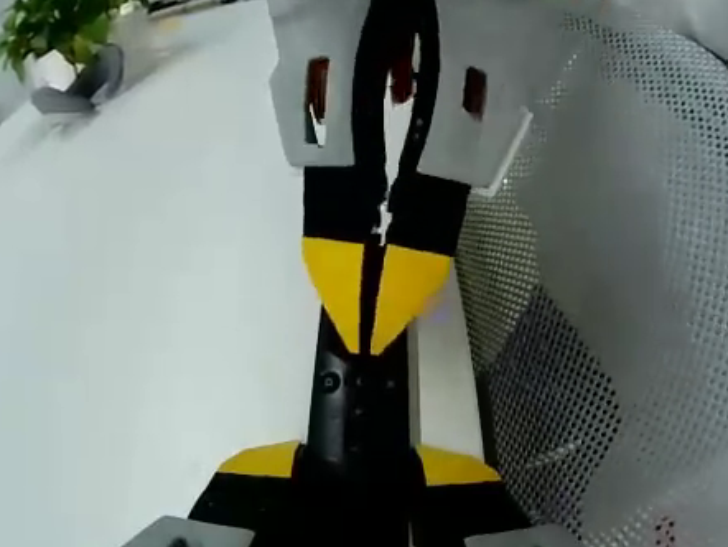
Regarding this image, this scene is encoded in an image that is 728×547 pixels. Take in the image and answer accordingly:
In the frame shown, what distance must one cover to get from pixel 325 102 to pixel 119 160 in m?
0.281

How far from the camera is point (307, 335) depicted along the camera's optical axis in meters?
0.157

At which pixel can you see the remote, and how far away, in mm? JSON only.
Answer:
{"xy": [353, 409], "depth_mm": 120}

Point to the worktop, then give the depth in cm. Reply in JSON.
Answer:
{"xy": [98, 308], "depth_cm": 16.2}

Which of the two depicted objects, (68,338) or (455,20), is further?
(68,338)

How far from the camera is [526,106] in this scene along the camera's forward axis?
0.269 feet

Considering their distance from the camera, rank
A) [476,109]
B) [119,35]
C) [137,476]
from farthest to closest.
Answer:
[119,35] → [137,476] → [476,109]

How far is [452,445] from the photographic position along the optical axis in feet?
0.410

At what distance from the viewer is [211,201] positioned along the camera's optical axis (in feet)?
0.706

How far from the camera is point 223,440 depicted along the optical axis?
0.410 feet

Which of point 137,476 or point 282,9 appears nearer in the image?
point 282,9

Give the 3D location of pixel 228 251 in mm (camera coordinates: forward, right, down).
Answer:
(188, -77, -13)

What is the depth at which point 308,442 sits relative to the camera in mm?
111

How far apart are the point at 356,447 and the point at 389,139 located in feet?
0.737

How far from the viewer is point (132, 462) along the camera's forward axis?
0.372 feet

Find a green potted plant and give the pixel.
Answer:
(65, 5)

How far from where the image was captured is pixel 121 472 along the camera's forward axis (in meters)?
0.109

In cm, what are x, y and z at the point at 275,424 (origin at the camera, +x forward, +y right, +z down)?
(13.1, -3.6, 6.2)

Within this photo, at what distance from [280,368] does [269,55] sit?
46.3cm

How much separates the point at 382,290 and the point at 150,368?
0.398ft
